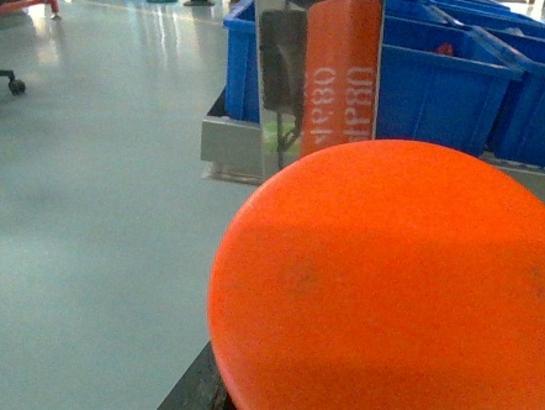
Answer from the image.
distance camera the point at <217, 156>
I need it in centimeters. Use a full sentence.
The estimated depth of the point at <217, 156> from the camera is 83.4 centimeters.
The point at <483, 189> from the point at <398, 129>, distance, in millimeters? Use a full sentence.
Taking depth into account, the point at <483, 189> and the point at <398, 129> are 794 millimeters apart.
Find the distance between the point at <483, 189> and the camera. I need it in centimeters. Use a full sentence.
The point at <483, 189> is at a depth of 6.4 centimeters.
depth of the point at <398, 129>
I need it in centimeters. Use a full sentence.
The point at <398, 129> is at a depth of 82.7 centimeters.
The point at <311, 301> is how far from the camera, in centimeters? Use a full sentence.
The range from the camera to the point at <311, 301> is 6.2 centimeters.
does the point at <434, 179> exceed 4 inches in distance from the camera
No
